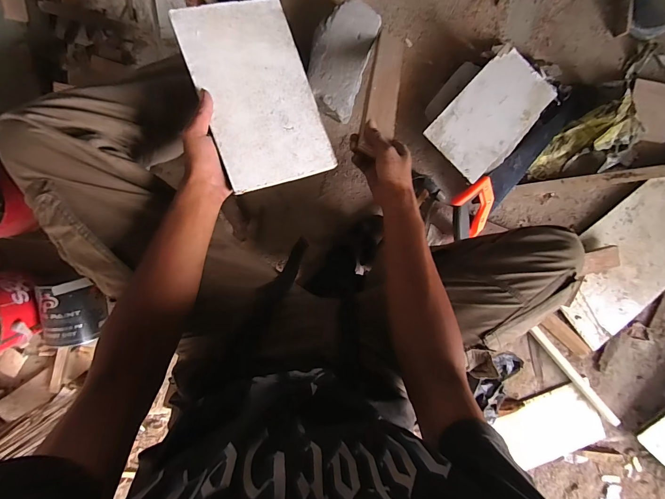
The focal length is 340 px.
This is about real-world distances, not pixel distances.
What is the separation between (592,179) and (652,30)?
32.7 centimetres

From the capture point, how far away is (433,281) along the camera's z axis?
44.5cm

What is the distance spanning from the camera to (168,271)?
37.9cm

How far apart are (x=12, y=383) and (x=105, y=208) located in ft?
2.224

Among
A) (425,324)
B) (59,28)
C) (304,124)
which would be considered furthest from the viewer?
(59,28)

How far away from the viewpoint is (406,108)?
2.467ft

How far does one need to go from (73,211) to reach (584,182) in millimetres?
981

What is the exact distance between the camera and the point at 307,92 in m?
0.475

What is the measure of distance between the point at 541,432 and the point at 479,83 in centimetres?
89.9

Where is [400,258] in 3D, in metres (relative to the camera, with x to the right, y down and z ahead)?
(0.095, 0.013, 0.472)

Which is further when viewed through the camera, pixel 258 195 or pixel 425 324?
pixel 258 195

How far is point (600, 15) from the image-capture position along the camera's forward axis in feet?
2.468

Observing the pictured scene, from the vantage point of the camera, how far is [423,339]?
41.1cm

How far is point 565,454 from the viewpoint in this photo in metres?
0.932

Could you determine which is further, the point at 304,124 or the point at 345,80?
the point at 345,80

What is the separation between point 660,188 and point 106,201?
112.7 centimetres

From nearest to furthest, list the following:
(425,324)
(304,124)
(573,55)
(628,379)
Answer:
(425,324), (304,124), (573,55), (628,379)

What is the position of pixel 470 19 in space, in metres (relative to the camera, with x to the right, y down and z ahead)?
(0.301, -0.504, 0.735)

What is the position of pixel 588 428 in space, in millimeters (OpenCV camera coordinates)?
(683, 478, 898)

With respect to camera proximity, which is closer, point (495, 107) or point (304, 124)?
point (304, 124)

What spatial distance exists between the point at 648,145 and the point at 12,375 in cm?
154.3

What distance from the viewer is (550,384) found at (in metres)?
0.861

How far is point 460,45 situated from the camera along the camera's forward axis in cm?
74.0
